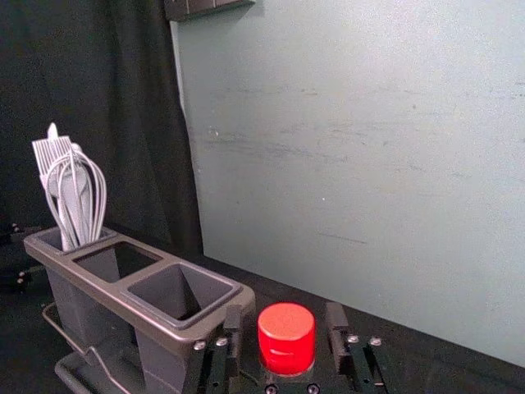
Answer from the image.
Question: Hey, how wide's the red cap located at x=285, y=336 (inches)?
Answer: 1.1 in

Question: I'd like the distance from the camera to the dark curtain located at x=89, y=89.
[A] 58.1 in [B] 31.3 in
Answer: [B] 31.3 in

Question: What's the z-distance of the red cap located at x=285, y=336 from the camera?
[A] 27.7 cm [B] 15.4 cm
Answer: [B] 15.4 cm

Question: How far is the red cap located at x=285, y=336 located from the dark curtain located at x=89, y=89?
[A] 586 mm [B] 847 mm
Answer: [B] 847 mm

